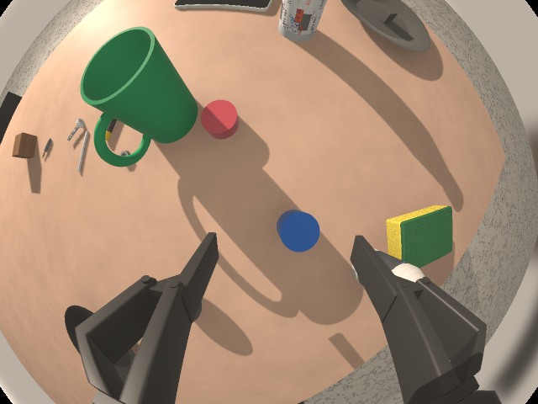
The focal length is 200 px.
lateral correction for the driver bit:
left
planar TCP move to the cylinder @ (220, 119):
left by 0.061 m; up by 0.087 m
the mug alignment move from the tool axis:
left by 0.098 m; up by 0.103 m
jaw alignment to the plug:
left by 0.380 m; up by 0.098 m
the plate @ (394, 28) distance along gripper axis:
0.186 m
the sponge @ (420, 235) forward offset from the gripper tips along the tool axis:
0.051 m
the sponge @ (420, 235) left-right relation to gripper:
right
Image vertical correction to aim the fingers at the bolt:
up
